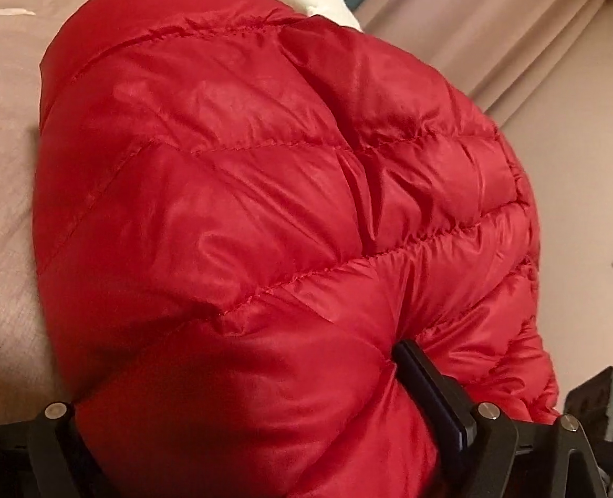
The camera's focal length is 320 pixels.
the surface at (440,4) vs the surface at (154,165) nearer ... The surface at (154,165)
the surface at (105,111) vs the surface at (350,129) nearer ... The surface at (105,111)
measured depth of the surface at (96,177) ... 0.066 m
the surface at (128,232) observed depth ... 0.060 m
the surface at (154,162) z-depth ... 0.063 m
the surface at (154,165)–the surface at (96,177) distance ... 0.019 m
